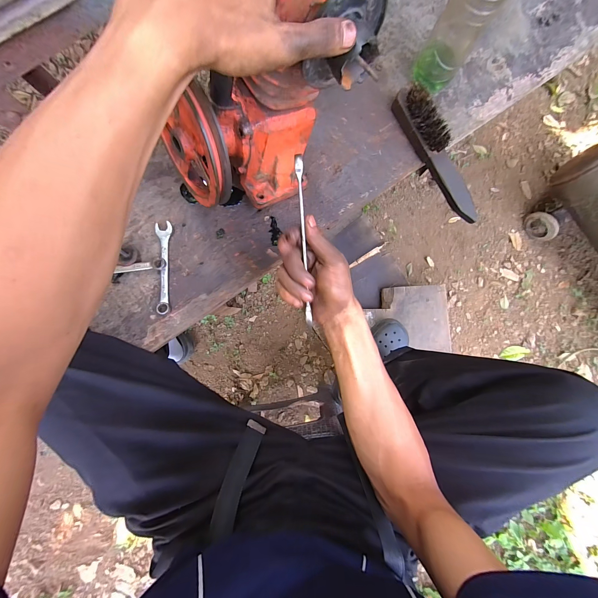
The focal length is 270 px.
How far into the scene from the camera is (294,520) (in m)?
0.353

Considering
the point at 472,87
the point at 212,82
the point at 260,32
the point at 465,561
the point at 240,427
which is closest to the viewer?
the point at 260,32

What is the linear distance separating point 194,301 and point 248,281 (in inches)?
3.53

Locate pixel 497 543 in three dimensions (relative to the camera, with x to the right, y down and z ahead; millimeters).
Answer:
(595, 734, 815)

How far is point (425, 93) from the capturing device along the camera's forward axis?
40.0 cm

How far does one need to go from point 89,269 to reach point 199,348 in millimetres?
735

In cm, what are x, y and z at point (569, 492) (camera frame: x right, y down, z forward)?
(83.6, 59.9, 84.0)

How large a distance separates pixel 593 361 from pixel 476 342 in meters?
0.368

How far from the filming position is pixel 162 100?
0.165 m

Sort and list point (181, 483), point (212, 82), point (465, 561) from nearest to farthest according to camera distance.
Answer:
1. point (465, 561)
2. point (212, 82)
3. point (181, 483)

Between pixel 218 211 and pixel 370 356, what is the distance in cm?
31.6

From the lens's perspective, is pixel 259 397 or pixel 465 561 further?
pixel 259 397

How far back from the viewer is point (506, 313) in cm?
89.3

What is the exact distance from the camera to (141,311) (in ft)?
1.381

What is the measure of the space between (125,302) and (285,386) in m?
0.553

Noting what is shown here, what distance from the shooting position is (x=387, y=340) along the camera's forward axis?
72.9 centimetres

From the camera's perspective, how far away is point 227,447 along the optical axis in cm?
39.8

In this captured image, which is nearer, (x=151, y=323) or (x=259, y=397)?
(x=151, y=323)

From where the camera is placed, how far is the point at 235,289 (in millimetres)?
433

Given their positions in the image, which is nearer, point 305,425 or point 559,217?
point 305,425

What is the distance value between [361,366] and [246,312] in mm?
580

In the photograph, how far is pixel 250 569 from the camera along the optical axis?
232 mm

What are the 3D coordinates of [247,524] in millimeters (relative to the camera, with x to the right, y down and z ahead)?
(-68, 299, 359)
